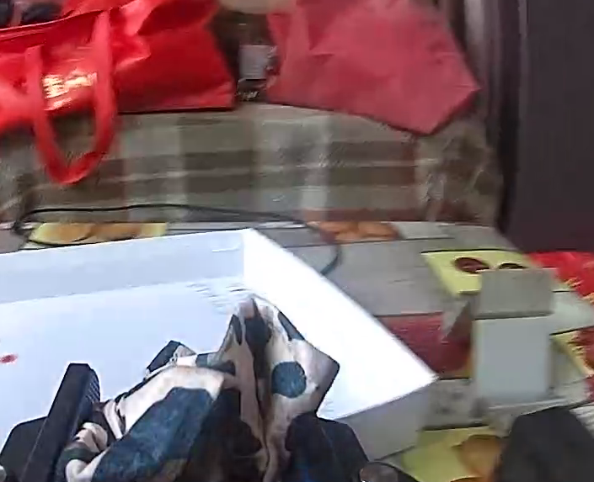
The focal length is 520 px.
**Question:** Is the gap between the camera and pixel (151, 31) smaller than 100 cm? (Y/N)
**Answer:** Y

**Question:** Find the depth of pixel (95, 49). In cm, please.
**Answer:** It's roughly 61.0 cm from the lens.

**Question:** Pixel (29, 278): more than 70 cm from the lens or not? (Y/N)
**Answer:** N

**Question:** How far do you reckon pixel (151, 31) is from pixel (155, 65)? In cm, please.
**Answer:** They're about 4.9 cm apart.

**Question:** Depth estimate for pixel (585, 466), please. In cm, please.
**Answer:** Maybe 19.1 cm.

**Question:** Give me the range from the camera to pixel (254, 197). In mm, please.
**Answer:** 705 mm, roughly.

